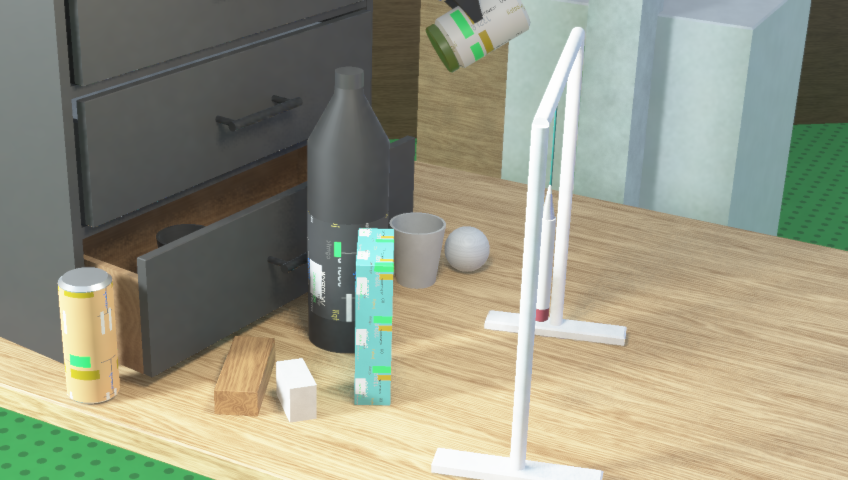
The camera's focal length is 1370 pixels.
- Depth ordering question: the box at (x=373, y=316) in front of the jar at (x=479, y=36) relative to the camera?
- Yes
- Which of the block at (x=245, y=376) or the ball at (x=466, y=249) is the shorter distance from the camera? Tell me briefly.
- The block is nearer.
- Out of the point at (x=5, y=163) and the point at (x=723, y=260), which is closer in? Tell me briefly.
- The point at (x=5, y=163), I think.
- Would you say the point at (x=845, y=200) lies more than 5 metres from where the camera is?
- No
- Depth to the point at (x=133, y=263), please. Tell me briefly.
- Close to 1.63 metres.
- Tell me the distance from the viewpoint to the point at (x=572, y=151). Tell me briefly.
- It's about 1.48 metres away.
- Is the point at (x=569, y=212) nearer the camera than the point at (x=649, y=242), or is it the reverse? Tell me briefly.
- The point at (x=569, y=212) is in front.
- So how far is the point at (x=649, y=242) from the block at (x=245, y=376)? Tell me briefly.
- Straight line: 0.65 metres.
